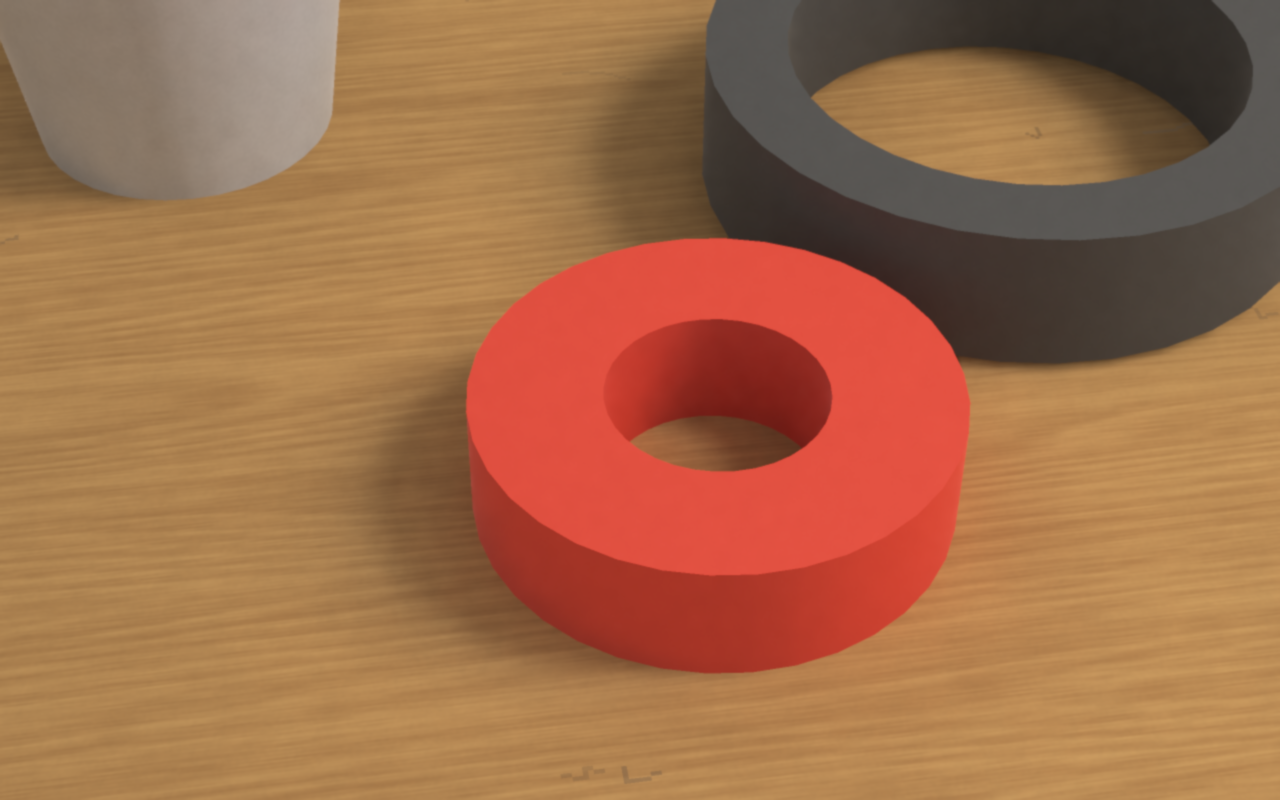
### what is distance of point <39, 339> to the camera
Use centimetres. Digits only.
34

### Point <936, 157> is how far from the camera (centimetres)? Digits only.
38

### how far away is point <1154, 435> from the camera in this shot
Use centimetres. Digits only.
32

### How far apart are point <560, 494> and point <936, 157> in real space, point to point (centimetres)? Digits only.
12

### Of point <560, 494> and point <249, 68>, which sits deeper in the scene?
point <249, 68>

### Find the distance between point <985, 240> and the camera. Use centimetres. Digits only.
32

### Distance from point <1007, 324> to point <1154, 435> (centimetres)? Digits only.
3

